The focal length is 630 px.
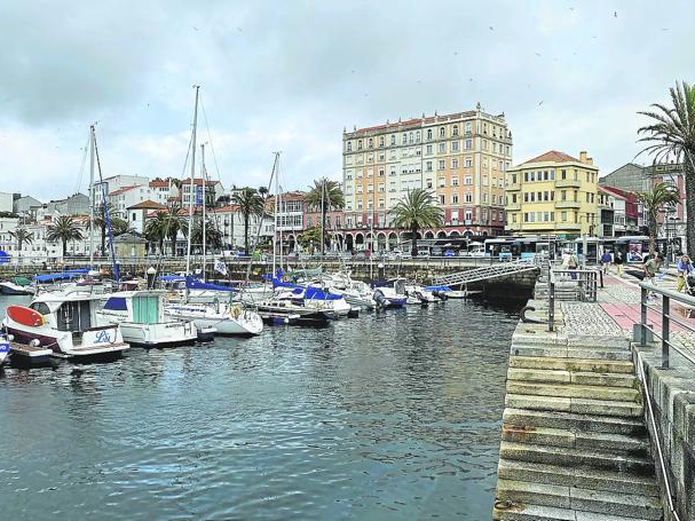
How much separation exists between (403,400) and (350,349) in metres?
11.2

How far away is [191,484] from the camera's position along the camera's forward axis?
13263 millimetres

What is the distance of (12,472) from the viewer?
46.5 ft

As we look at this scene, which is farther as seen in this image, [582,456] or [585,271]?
[585,271]

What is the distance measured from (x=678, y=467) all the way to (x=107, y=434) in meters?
14.6

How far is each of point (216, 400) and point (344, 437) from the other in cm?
610

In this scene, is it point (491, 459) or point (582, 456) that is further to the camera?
point (491, 459)

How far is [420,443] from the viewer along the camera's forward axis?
1570 cm

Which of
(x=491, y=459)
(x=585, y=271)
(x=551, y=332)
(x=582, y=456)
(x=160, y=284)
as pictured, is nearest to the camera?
(x=582, y=456)

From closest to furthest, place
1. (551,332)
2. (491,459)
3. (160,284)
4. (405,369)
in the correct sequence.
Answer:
(551,332) < (491,459) < (405,369) < (160,284)

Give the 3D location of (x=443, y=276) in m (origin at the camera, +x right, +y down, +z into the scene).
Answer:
(10.10, 1.69, 65.91)

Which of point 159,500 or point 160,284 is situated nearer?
point 159,500

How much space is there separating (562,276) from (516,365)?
761 inches

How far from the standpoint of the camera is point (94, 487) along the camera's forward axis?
13.4 metres

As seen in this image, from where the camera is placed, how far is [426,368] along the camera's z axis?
26.2m

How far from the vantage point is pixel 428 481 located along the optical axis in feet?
43.2

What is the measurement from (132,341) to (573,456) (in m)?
27.2

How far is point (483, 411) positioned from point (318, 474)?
22.0 feet

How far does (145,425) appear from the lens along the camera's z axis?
17.9 metres

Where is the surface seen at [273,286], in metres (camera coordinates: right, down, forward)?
(-6.12, 2.17, 51.95)

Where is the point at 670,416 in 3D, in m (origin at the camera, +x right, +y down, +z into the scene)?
(3.61, 1.74, 6.97)

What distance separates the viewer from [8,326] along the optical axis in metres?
29.5

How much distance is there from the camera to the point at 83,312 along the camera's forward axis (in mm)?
30137
